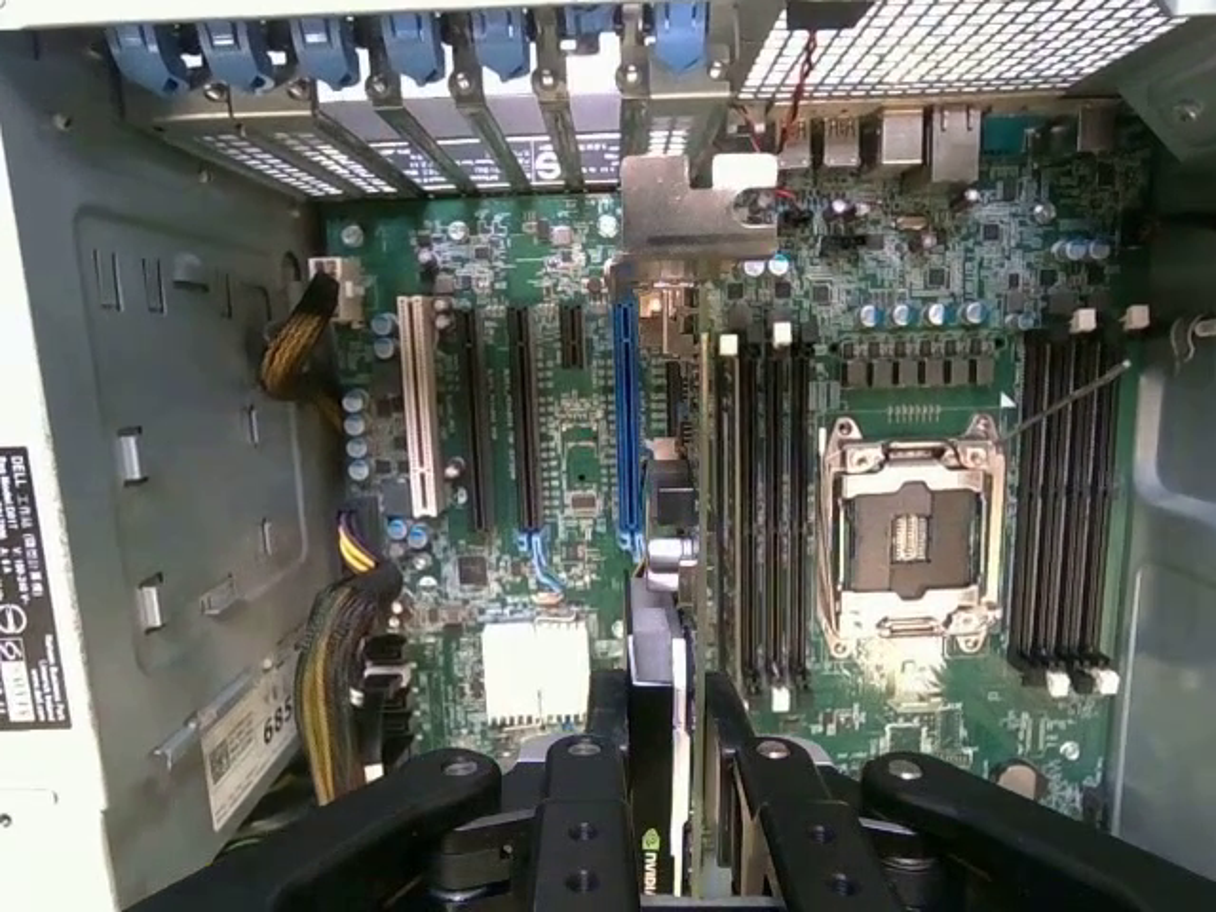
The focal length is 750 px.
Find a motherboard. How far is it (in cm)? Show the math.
Location: (888, 504)
Edge pixels: (345, 415), (1128, 472)
Apparent size = √((1128 - 345)² + (472 - 415)²) = 785 px
Actual size ≈ 31.8 cm
Distance = focal length × actual size / apparent size = 750 × 31.8 / 785 = 30.4 cm
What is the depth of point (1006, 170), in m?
0.285
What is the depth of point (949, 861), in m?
0.098
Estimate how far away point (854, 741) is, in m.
0.325
